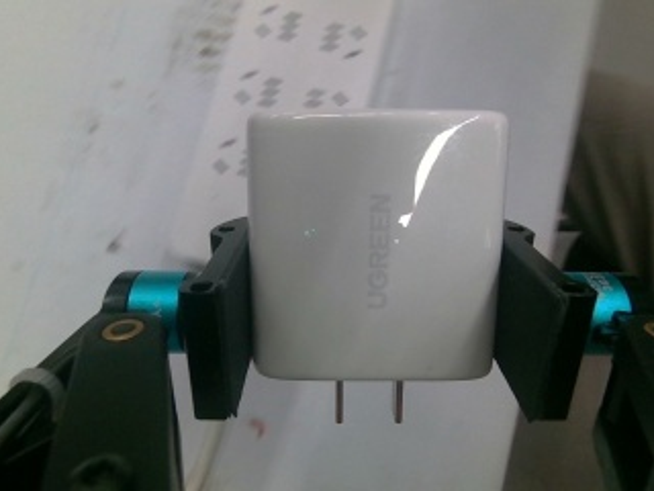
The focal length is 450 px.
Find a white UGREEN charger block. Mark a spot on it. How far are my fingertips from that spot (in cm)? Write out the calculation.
Where the fingertips would meet: pixel (365, 274), depth ~ 11.4 cm
White UGREEN charger block: pixel (377, 183), depth ~ 8.6 cm
Ahead = object depth - fingertip depth = 8.6 - 11.4 = -2.8 cm
Right of the fingertips ~ 0.0 cm
Down from the fingertips ~ -2.0 cm
Total distance = sqrt(ahead**2 + right**2 + down**2) = sqrt((-2.8)**2 + 0.0**2 + (-2.0)**2) = 3.4 cm
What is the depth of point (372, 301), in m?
0.090
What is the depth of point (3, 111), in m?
0.274
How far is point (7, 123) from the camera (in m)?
0.274
